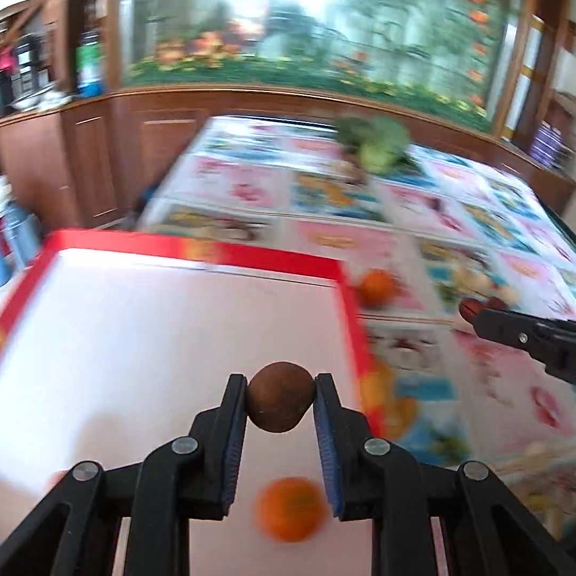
The round brown fruit @ (280, 394) less wide than 0.94 cm? Answer yes or no.
Answer:
no
Distance, the orange @ (292, 506) to the round brown fruit @ (280, 394) (centimetres)? Leave out the unit.
Answer:
7.0
Given the orange @ (292, 506) and the round brown fruit @ (280, 394), return the one farther from the camera.
Answer:
orange
